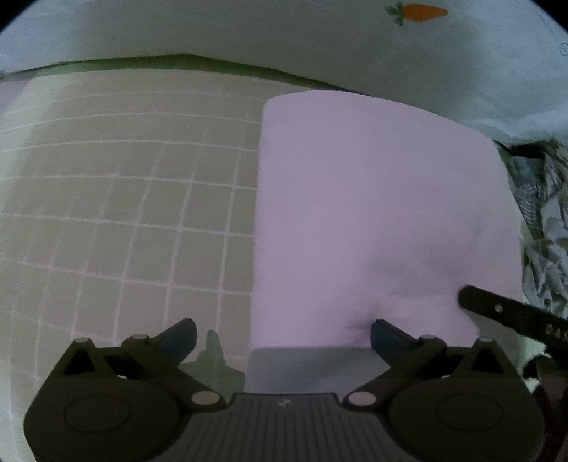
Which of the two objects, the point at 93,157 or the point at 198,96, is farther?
the point at 198,96

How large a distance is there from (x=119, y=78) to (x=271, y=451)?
42.3 cm

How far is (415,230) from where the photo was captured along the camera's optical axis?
165 millimetres

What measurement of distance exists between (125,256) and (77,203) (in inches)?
3.19

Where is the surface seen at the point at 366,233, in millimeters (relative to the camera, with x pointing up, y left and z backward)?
(12, -50, -159)

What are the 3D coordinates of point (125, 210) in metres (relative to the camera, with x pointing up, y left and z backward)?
(0.036, 0.136, -0.192)

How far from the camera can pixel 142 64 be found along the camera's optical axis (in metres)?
0.270

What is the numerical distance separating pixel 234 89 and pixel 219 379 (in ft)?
1.046

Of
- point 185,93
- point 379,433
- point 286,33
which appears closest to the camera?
point 379,433

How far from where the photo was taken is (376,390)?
0.204 ft

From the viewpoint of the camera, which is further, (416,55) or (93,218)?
(416,55)

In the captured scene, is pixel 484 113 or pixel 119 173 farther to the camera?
pixel 484 113

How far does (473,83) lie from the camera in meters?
0.248

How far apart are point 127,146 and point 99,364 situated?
230mm

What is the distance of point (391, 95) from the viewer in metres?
0.308

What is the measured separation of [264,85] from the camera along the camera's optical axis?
29.9cm

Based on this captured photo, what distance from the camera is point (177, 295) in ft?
0.585

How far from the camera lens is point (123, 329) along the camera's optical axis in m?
0.159

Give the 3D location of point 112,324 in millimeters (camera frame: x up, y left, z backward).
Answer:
(-52, 127, -158)

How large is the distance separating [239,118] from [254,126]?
0.022 meters

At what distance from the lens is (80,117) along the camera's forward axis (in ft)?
0.713

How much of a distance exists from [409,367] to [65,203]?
279mm

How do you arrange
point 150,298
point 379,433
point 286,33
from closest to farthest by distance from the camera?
point 379,433, point 150,298, point 286,33
